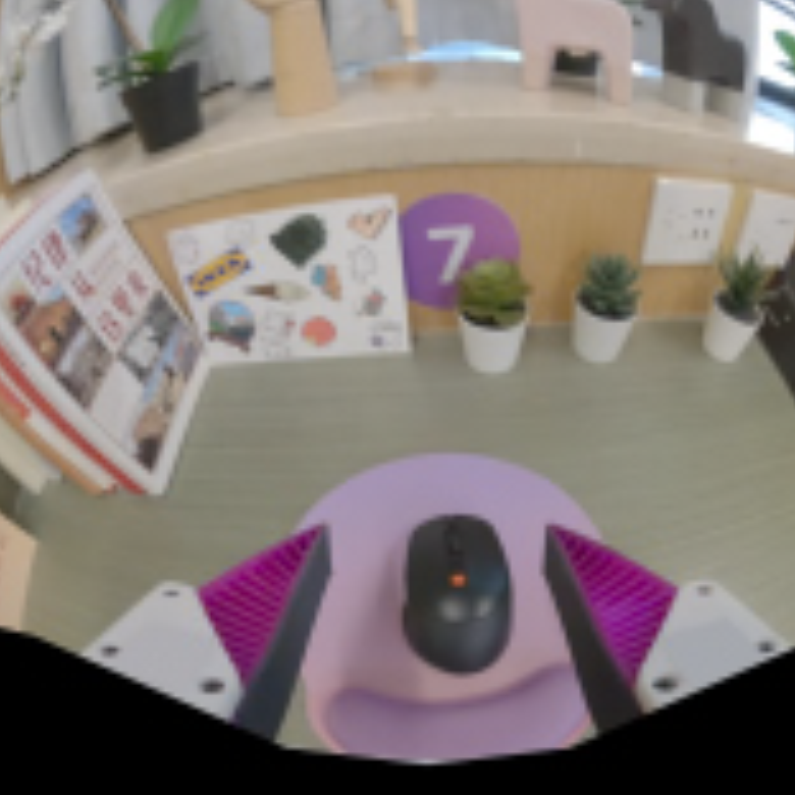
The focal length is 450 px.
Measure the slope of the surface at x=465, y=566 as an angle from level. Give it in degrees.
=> 17
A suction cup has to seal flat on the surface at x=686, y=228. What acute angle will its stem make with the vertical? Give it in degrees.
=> 89
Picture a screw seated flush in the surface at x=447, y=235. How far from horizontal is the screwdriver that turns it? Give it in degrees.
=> 2
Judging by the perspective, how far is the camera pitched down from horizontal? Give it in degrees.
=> 50
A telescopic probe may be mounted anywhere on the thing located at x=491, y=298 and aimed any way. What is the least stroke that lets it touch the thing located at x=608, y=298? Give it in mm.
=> 44
